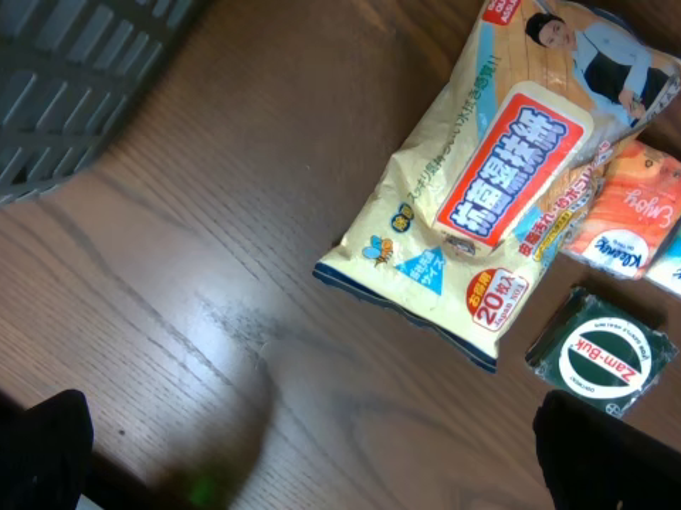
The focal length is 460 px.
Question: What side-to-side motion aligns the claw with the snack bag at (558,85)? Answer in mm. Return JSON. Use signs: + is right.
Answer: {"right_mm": 131}

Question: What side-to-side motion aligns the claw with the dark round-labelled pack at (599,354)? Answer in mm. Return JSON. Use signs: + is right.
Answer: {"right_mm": 184}

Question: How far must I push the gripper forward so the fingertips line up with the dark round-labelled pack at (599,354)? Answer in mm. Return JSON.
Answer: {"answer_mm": 161}

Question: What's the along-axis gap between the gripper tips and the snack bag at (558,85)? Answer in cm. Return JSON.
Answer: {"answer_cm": 18.3}

